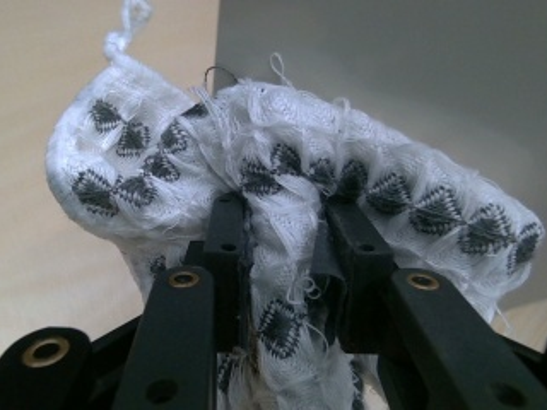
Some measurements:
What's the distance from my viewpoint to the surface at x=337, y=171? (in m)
0.097 m
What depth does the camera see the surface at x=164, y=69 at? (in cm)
28.3 cm
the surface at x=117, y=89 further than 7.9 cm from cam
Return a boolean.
true
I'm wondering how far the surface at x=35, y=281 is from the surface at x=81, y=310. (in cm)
2.8 cm
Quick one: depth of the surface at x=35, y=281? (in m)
0.168 m
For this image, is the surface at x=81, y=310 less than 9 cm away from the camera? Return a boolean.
false
